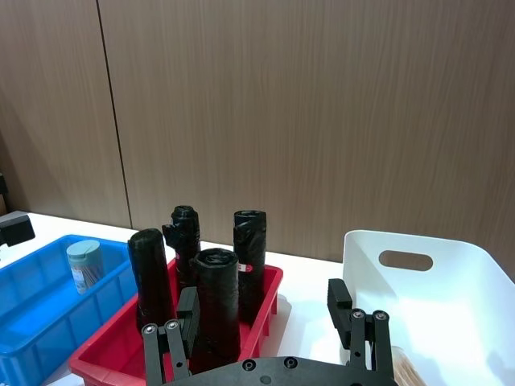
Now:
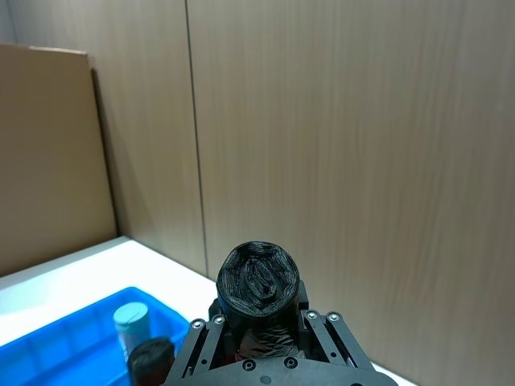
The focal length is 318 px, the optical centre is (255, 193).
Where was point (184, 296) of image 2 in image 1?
hidden
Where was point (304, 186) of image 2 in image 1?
[222, 127]
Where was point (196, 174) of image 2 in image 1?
[114, 131]
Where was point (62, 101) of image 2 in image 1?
out of view
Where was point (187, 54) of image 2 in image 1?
[98, 13]
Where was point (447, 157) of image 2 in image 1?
[321, 93]
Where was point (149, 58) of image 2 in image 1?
[47, 14]
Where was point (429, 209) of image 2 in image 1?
[312, 131]
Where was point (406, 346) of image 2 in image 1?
[305, 233]
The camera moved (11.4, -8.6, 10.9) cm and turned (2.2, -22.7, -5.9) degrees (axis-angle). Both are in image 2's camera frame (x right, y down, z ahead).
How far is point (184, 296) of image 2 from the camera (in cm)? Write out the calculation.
Same point in image 1: hidden, so can't triangulate
Depth by eye ~ 64.3 cm
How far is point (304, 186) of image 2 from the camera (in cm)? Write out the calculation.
Same point in image 1: (222, 127)
Lens distortion: small
With the camera's turn undone = (222, 127) rotated by (-2.2, 22.7, 5.9) degrees = (357, 141)
Parallax in x = 357 - 304 = 53 px
Pixels from centre = 357 - 255 = 102 px
Depth = (focal length * move right - pixels from centre * move ahead) / parallax = (318 * 11.4 - 102 * 10.9) / 53 = (3625.2 - 1111.8) / 53 = 2513.4 / 53 = 47.4 cm
